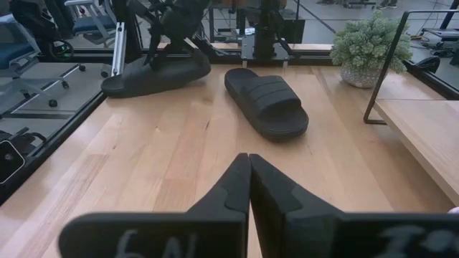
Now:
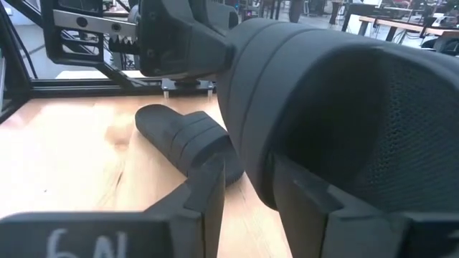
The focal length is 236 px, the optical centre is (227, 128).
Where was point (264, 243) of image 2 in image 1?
[325, 188]
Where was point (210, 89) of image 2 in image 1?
[286, 61]
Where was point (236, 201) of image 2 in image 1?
[304, 155]
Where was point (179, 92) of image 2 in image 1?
[257, 62]
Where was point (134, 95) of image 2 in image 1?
[218, 64]
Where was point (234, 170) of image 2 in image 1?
[304, 127]
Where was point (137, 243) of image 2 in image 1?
on the gripper
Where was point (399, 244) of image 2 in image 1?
on the gripper
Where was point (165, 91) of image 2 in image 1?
[244, 60]
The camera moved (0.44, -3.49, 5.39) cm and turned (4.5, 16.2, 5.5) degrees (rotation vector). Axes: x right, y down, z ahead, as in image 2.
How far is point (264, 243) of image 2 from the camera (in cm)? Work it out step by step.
Match in image 1: (325, 188)
Lens distortion: small
Without the rotation = (325, 188) rotated by (-4.5, -16.2, -5.5) degrees = (260, 197)
Shift in y = 197 - 243 = -46 px
Pixels from centre = 197 - 128 = 69 px
Depth = (focal length * move down - pixels from centre * move ahead) / shift = (236 * (-3.49) - 69 * 5.39) / (-46) = (-823.64 - 371.91) / (-46) = -1195.55 / (-46) = 26.0 cm
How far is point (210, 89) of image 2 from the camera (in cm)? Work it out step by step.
Match in image 1: (286, 61)
Lens distortion: small
Without the rotation = (286, 61) rotated by (-4.5, -16.2, -5.5) degrees = (212, 80)
Shift in y = 80 - 89 = -9 px, too small to triangulate
Depth ≈ 58.0 cm
